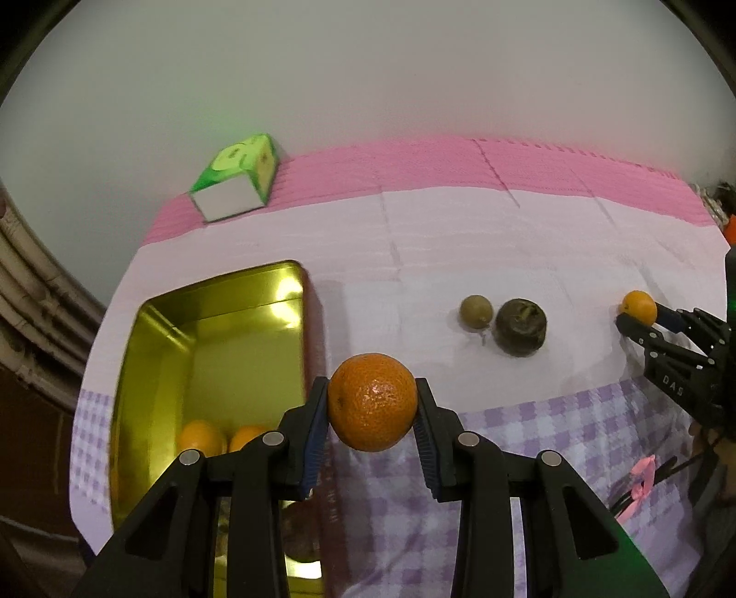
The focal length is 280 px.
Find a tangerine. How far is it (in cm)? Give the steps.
Position in the image: (373, 401)
Edges: (327, 402), (418, 402)
Span in the image = 418 − 327 = 91 px
Physical span ≈ 3.4 cm
Distance from the camera = focal length × physical span / span in the image = 280 × 3.4 / 91 = 10.5 cm
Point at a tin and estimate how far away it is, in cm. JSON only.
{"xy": [161, 341], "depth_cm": 22.5}
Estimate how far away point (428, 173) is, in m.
0.32
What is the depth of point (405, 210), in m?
0.29
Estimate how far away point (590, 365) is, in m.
0.17
